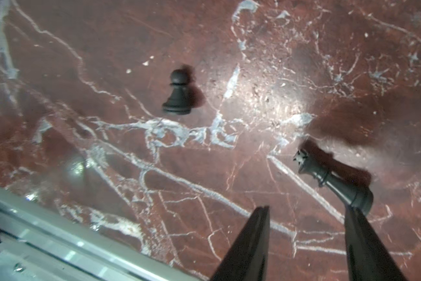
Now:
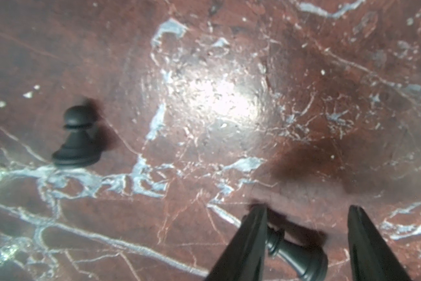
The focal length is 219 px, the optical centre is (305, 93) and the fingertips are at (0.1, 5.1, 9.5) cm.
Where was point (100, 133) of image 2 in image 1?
[191, 93]
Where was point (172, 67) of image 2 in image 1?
[246, 37]
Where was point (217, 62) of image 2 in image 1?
[280, 31]
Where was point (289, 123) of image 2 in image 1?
[337, 81]
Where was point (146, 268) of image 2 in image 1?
[216, 211]
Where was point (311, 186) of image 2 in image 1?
[356, 140]
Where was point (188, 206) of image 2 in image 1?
[252, 156]
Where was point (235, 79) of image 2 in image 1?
[293, 45]
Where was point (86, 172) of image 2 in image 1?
[178, 125]
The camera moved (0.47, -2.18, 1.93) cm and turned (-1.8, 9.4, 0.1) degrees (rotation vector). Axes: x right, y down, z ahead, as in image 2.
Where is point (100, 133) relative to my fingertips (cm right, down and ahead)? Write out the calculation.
Match in image 1: (191, 93)
Lens distortion: small
Corrected for the turn = (191, 93) rotated by (1.8, -9.4, -0.1) degrees = (140, 86)
Shift in y = 86 − 133 = -47 px
Pixels from centre = 86 − 93 = -7 px
Depth = (focal length × move down − pixels from centre × move ahead) ÷ shift = (219 × (-2.18) − (-7) × 1.93) ÷ (-47) = (-477.42 − (-13.51)) ÷ (-47) = -463.91 ÷ (-47) = 9.9 cm
Right of the camera = (x − centre x) × depth ÷ focal length = (100 − 305) × 9.9 ÷ 219 = -9.3 cm
Down from the camera = (y − centre y) × depth ÷ focal length = (133 − 93) × 9.9 ÷ 219 = 1.8 cm
Offset = (right, down, depth) − fingertips = (-9.3, 1.8, 9.9) − (0.1, 5.1, 9.5) = (-9.4, -3.3, 0.4) cm
Between the fingers? no
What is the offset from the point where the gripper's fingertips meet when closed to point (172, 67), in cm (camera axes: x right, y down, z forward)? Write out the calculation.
Match in image 1: (246, 37)
Lens distortion: small
Corrected for the turn = (246, 37) rotated by (1.8, -9.4, -0.1) degrees = (204, 26)
Shift in y = 26 − 67 = -41 px
Pixels from centre = 26 − 93 = -67 px
Depth = (focal length × move down − pixels from centre × move ahead) ÷ shift = (219 × (-2.18) − (-67) × 1.93) ÷ (-41) = (-477.42 − (-129.31)) ÷ (-41) = -348.11 ÷ (-41) = 8.5 cm
Right of the camera = (x − centre x) × depth ÷ focal length = (172 − 305) × 8.5 ÷ 219 = -5.2 cm
Down from the camera = (y − centre y) × depth ÷ focal length = (67 − 93) × 8.5 ÷ 219 = -1.0 cm
Offset = (right, down, depth) − fingertips = (-5.2, -1.0, 8.5) − (0.1, 5.1, 9.5) = (-5.3, -6.1, -1.0) cm
Between the fingers? no
